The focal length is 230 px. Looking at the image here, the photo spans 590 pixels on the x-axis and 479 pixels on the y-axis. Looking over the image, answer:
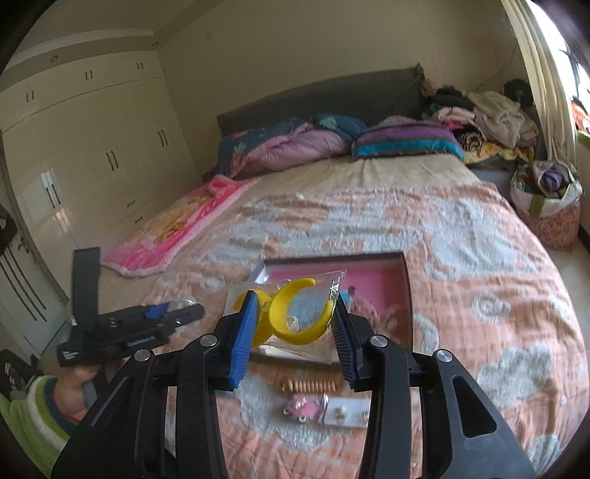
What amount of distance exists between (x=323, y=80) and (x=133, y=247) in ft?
7.005

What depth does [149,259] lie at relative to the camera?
2.527 ft

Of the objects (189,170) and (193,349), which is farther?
(189,170)

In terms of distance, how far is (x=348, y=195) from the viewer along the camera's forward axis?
2.475 feet

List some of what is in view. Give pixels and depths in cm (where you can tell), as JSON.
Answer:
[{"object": "bag", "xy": [546, 206]}, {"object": "gold spiral clip", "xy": [308, 385], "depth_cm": 25.5}]

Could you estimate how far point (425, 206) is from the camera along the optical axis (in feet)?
1.885

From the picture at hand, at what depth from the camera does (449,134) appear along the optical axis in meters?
0.927

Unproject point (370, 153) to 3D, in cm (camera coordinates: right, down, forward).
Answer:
(41.2, -47.5, 110.4)

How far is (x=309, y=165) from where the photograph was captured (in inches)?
53.26

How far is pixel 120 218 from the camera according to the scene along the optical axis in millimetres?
1859

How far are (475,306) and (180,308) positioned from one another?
42.0 centimetres

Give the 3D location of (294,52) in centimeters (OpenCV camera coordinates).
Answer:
(0.8, -191.9, 169.7)

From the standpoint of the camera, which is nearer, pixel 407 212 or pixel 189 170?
pixel 407 212

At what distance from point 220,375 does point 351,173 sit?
1048mm

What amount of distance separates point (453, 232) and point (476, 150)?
3.887 ft

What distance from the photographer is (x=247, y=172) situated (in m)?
1.445

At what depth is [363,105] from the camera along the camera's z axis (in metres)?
1.653
